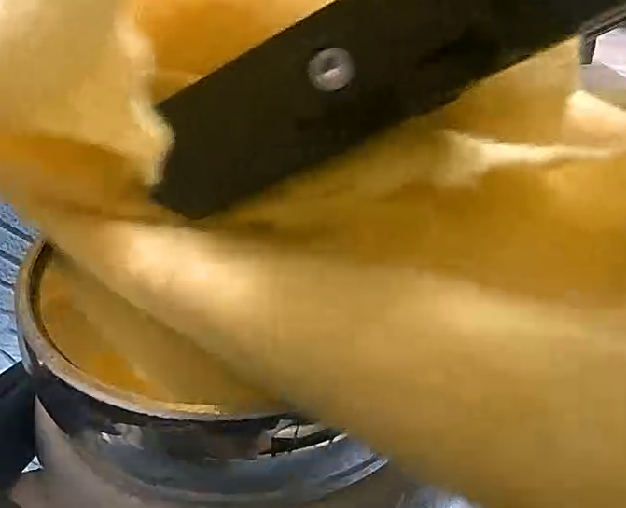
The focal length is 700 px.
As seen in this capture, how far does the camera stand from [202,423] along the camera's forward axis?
8.3 centimetres

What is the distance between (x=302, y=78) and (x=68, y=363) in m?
0.049

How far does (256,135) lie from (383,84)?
0.054ft

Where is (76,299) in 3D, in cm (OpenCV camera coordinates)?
(-3.5, 0.7, 10.0)

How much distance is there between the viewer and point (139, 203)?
0.296 ft

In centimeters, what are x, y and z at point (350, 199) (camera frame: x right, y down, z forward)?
(0.5, -0.7, 8.8)

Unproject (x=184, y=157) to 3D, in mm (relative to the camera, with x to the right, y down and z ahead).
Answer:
(-16, -12, 84)

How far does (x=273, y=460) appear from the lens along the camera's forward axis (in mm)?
88

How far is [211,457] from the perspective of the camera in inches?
3.41

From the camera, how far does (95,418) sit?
88 millimetres

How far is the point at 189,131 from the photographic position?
8.3 cm

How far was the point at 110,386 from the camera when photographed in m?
0.086

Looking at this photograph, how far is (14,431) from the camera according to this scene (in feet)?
0.359

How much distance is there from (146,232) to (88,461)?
3.6cm

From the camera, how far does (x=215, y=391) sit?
8.9cm
